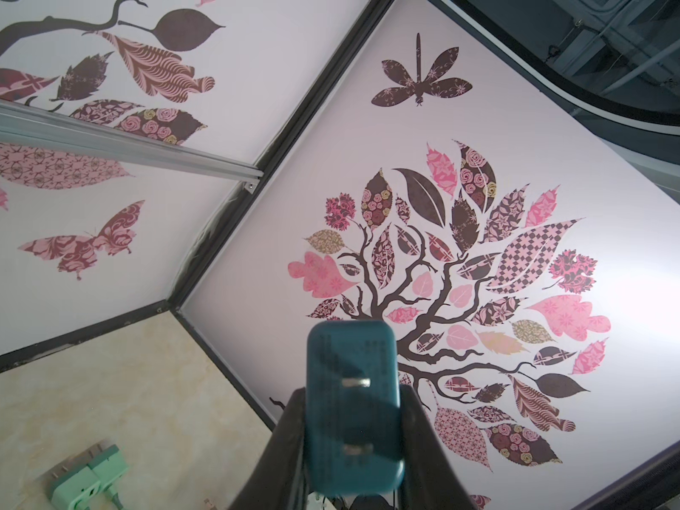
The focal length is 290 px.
What's the distance to the charger located at (351,375) from the camera position (mm)? No need to be exact.
Answer: roughly 80 millimeters
What's the distance to the point at (613,292) from the camera position (mm)? No need to be exact.
Answer: roughly 549 millimeters
What's the distance to the point at (18,227) from the camera position (mm)? No need to be exact.
Answer: roughly 417 millimeters
What's the distance to the point at (102,398) from the camera position (mm)? No need to be exact.
Answer: roughly 554 millimeters
What's the distance to the point at (160,230) from the camera position (mm)? No need to be exact.
Answer: roughly 649 millimeters
What's the distance to the point at (412,316) from the camera position (mm)? No need to be exact.
Answer: roughly 672 millimeters
